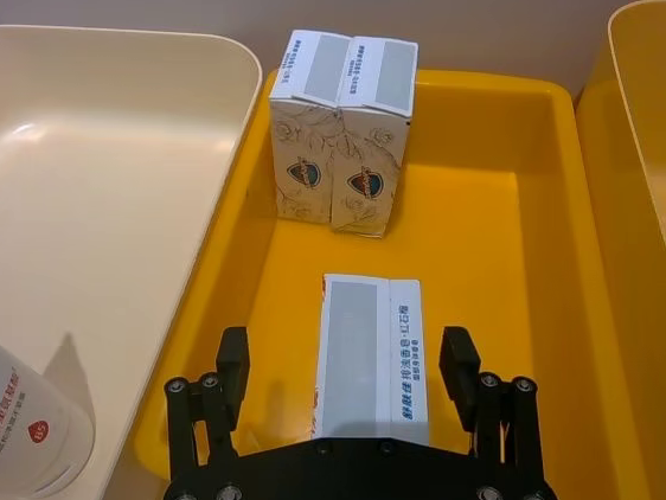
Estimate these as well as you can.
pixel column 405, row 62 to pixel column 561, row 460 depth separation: 1.4 inches.
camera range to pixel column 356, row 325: 6.2 inches.
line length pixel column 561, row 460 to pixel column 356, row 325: 4.8 inches.
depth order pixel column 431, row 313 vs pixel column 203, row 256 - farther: Pixel column 431, row 313.
